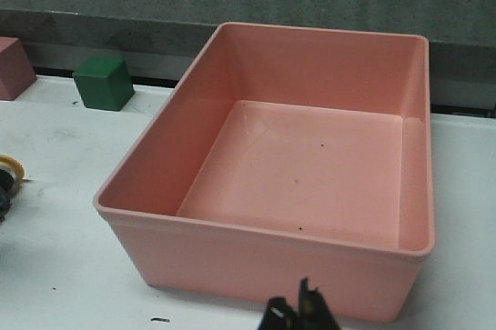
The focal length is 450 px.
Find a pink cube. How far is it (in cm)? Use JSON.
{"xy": [16, 73], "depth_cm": 60.4}
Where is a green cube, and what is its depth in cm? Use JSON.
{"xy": [102, 77], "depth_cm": 55.2}
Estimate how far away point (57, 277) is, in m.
0.401
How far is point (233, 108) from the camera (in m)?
0.580
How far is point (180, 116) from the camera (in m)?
0.436
